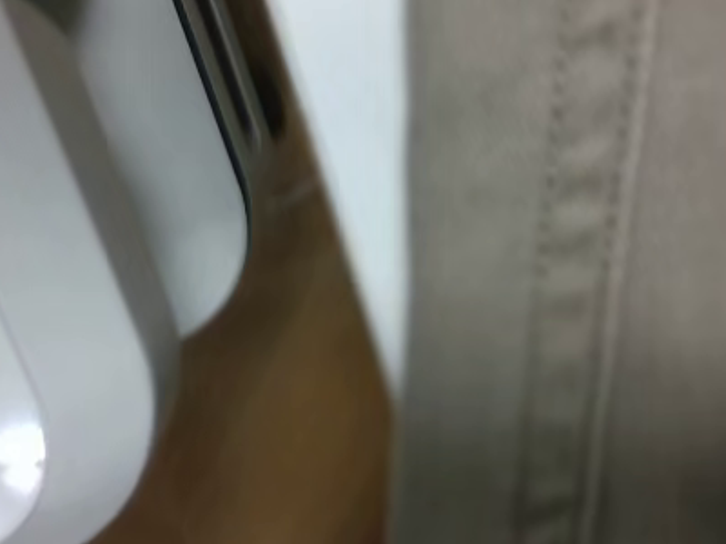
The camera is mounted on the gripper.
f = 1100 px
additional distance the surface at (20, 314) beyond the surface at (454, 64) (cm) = 18.4
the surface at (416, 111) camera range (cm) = 10.9
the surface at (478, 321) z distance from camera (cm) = 11.6
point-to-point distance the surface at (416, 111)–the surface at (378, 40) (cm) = 0.8
